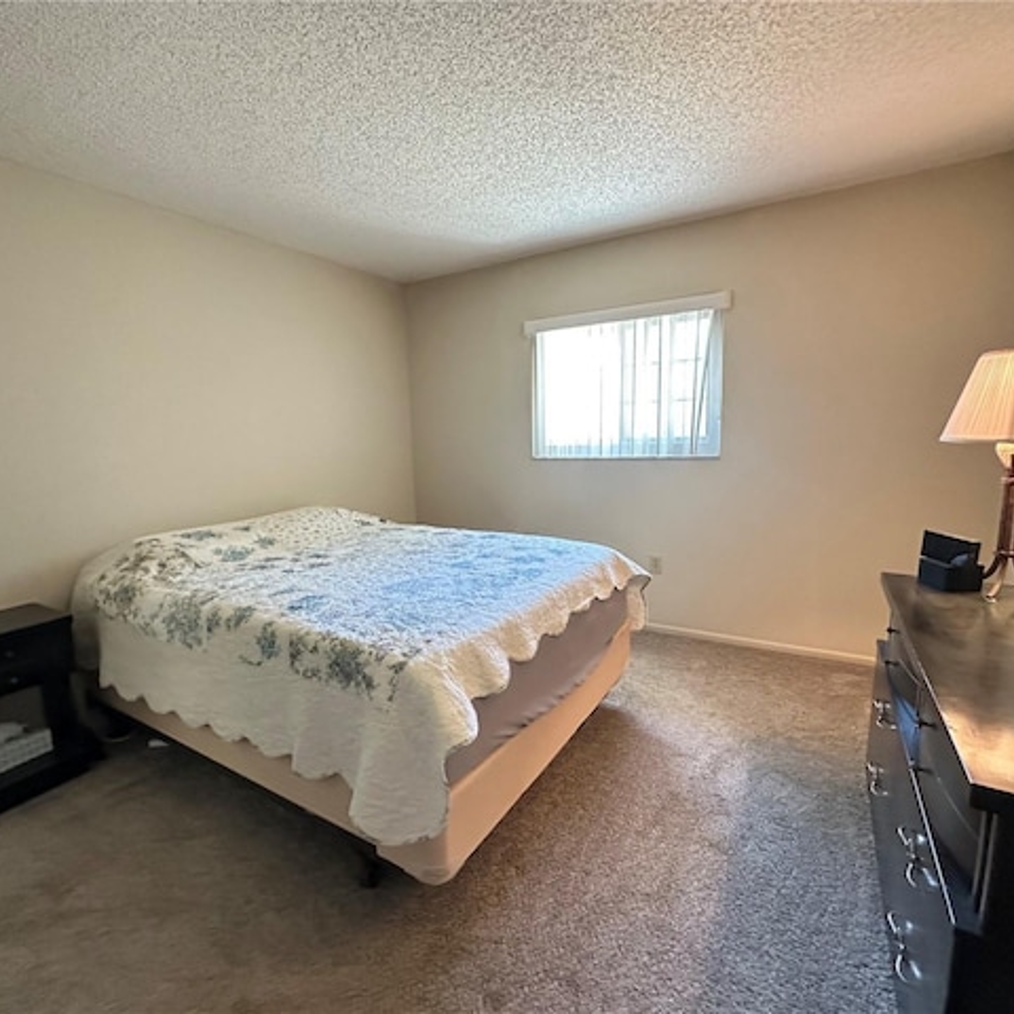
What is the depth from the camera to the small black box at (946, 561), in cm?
161.6
